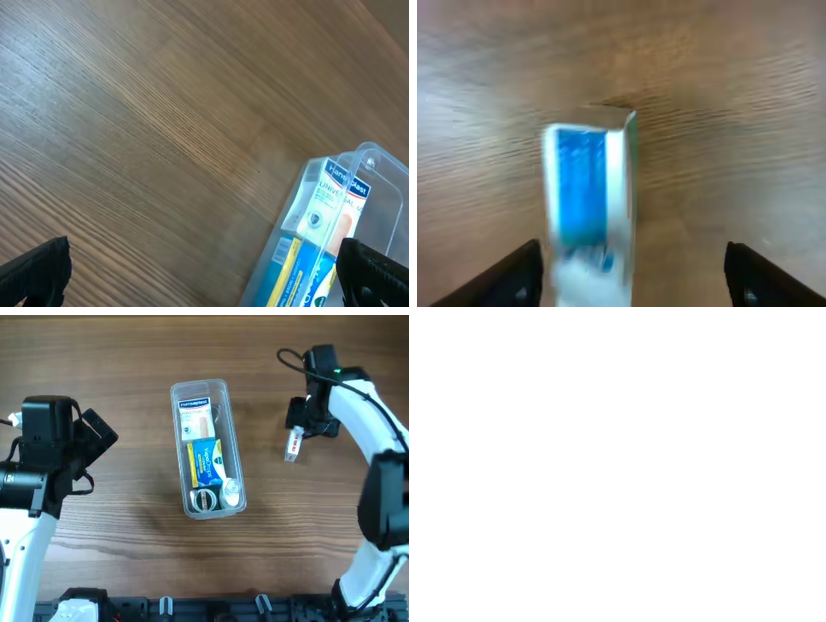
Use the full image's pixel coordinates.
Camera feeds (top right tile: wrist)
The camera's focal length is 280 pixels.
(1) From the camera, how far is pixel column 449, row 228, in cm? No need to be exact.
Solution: The depth is 15 cm.
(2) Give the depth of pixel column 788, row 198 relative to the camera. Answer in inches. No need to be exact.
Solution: Maybe 5 in.
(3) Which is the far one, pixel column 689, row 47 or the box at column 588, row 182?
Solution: Pixel column 689, row 47 lies farther out.
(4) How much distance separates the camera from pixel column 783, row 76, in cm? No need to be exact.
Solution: 12 cm.
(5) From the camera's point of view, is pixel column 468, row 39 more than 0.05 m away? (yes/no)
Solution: yes
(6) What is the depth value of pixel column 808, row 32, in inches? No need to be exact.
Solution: That's 4 in.
